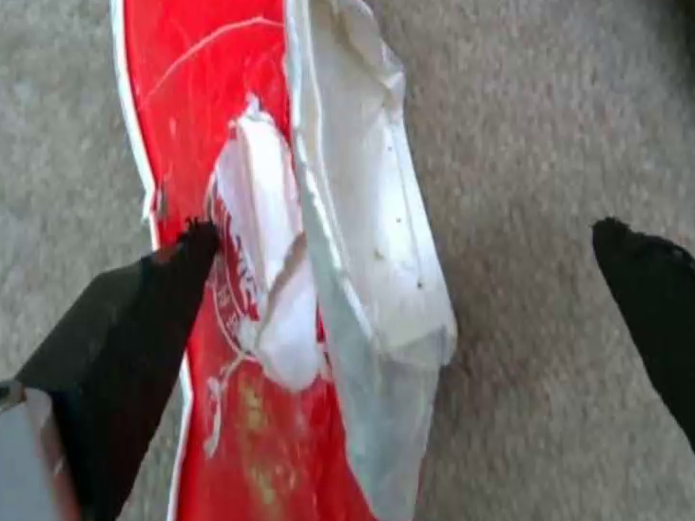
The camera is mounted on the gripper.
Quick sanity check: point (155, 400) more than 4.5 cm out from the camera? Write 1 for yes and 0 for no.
1

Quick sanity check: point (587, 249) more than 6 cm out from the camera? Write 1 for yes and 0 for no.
1

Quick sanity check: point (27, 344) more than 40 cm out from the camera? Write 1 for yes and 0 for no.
0

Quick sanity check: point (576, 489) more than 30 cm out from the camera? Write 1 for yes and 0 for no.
0

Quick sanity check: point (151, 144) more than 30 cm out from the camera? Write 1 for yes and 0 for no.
0

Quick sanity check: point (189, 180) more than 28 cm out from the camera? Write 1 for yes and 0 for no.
0

